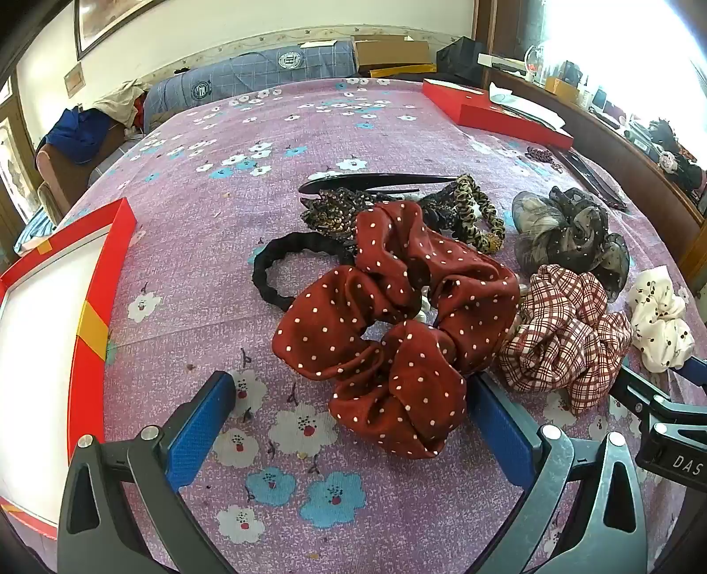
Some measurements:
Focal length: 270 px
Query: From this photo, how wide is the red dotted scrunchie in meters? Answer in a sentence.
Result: To fit around the red dotted scrunchie, the fingers should spread 0.066 meters.
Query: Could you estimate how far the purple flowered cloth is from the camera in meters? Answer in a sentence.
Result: Relative to the camera, the purple flowered cloth sits at a depth of 0.084 meters.
